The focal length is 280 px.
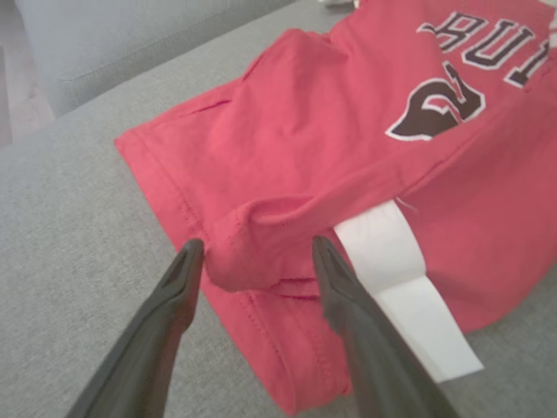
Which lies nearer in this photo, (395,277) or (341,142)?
(395,277)

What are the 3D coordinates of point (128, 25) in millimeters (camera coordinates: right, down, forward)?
(-234, -287, 428)

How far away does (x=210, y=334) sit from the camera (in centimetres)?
12.6

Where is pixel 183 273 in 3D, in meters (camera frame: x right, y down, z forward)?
(-0.029, 0.020, 0.084)

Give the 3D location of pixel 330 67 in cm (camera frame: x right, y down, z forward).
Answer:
(3.8, -10.3, 21.4)

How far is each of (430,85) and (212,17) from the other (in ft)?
1.370

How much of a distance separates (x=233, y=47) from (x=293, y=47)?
113mm

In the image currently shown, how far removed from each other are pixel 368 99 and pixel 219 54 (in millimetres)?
166

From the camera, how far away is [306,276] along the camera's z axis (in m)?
0.118

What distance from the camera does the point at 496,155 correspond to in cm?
13.2

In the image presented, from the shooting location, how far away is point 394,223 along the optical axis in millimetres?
108

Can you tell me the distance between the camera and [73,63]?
0.405 m

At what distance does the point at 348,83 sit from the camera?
0.683 feet

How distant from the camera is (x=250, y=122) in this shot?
0.195 meters

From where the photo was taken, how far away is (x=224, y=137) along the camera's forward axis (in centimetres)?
18.7

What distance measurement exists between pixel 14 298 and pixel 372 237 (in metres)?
0.195

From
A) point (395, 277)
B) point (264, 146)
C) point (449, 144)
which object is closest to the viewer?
point (395, 277)

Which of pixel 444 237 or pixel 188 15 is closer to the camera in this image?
pixel 444 237

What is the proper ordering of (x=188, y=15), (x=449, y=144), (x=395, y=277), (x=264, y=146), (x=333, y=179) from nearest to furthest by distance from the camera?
(x=395, y=277), (x=449, y=144), (x=333, y=179), (x=264, y=146), (x=188, y=15)

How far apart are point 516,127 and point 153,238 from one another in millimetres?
191

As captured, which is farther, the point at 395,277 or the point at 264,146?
the point at 264,146

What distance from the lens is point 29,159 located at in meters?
0.228

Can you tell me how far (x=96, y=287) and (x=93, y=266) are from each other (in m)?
0.014
